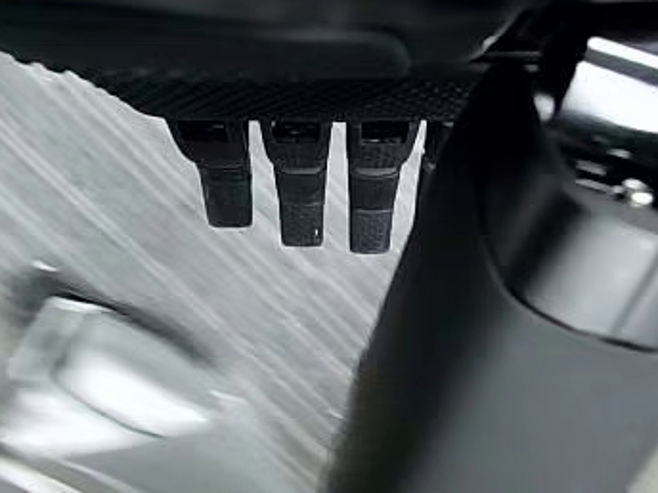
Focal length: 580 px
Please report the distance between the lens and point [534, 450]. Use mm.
Estimated at 74 mm.
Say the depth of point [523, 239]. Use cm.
Looks like 6.2 cm.
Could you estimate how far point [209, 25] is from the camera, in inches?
Estimated at 2.2 in.
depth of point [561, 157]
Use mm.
Close to 60 mm.
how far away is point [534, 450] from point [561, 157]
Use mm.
Just about 38 mm.
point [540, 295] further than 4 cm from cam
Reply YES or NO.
YES
